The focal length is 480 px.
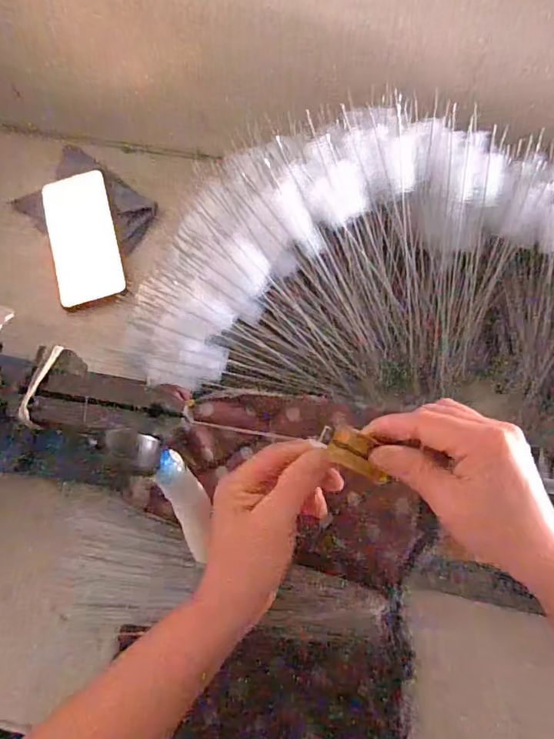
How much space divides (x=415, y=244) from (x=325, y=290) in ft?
0.30

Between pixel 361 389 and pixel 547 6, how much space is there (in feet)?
1.17

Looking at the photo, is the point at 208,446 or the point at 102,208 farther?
the point at 102,208

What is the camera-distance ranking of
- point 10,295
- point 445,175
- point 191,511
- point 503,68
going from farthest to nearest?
point 10,295 > point 503,68 > point 445,175 > point 191,511

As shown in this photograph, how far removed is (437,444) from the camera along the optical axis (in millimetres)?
278

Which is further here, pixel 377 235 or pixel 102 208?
pixel 102 208

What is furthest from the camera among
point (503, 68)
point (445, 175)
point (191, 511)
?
point (503, 68)

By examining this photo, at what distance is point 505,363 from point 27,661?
1.682ft

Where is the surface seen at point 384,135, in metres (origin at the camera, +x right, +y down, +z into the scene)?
(0.082, -0.179, 0.367)

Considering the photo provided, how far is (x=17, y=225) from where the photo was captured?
1.855ft

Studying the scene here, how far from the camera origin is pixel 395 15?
0.41 meters

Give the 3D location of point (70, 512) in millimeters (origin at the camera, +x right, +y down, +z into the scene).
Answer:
(-195, 135, 453)

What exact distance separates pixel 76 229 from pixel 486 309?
448mm

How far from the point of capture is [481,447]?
0.27 m

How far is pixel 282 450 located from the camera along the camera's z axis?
0.32 meters

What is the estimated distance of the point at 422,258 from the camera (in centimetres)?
43.2

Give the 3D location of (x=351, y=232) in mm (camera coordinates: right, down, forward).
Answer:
(62, -115, 404)

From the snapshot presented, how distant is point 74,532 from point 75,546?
0.041 feet

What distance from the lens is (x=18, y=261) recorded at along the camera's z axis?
55.7cm

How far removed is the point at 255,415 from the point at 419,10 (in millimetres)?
374

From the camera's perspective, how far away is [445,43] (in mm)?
428

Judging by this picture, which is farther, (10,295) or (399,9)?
(10,295)

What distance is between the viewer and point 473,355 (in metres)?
0.47
